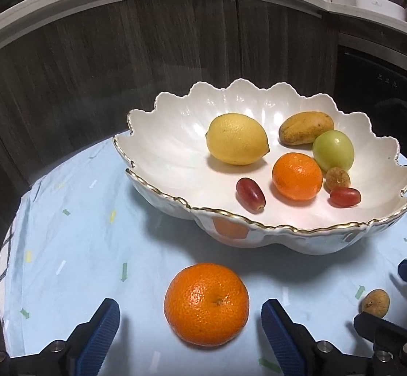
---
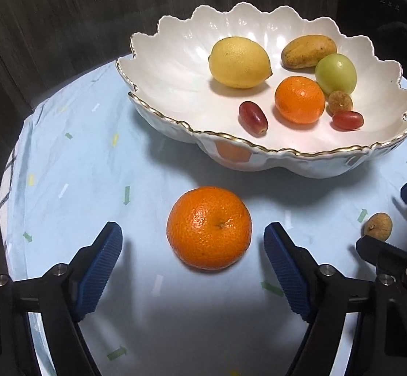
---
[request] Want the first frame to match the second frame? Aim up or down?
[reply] down
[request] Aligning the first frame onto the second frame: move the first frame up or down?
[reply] up
